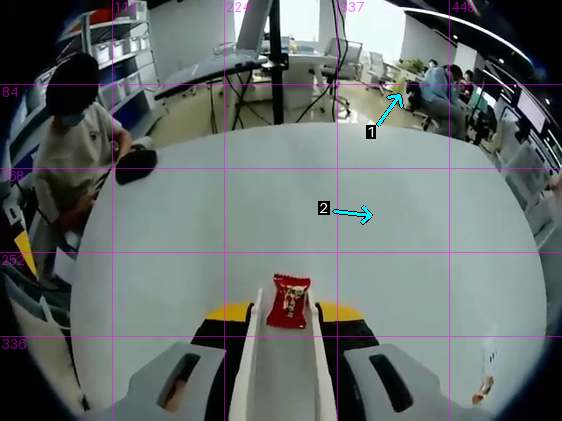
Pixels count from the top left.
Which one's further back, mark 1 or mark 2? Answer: mark 1
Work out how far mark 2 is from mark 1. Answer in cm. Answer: 369.0cm
